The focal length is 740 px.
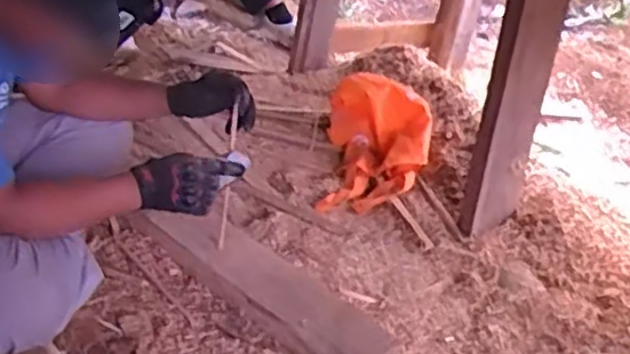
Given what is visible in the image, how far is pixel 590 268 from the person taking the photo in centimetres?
145.7

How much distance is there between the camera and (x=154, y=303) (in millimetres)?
1266

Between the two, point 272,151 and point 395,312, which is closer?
point 395,312

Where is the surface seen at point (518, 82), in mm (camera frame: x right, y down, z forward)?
(371, -173, 1397)

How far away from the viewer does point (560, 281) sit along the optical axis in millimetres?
1447

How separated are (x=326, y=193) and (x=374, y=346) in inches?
21.56

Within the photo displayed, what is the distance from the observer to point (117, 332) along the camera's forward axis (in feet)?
3.914

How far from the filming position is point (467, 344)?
1.337m

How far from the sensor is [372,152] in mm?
1844

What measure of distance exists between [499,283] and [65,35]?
3.000 ft

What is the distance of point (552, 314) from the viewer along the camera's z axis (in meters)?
1.394

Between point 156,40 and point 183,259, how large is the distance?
1.129 m

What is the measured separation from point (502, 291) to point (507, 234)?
0.163m

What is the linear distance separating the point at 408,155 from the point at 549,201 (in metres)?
0.317

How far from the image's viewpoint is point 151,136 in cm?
180.8

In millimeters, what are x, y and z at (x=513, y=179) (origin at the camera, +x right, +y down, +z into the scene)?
(405, 6, 1561)

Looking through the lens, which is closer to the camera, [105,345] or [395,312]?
[105,345]

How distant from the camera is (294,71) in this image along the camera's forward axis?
85.51 inches

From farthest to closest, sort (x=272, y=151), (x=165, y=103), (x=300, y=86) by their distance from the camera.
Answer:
(x=300, y=86)
(x=272, y=151)
(x=165, y=103)

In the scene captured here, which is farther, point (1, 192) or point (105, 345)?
point (105, 345)

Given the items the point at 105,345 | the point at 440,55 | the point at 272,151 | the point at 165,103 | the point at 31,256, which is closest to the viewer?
the point at 31,256

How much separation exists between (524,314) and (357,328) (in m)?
0.344

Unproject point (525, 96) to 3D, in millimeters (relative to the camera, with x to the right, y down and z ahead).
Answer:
(394, -151, 1434)
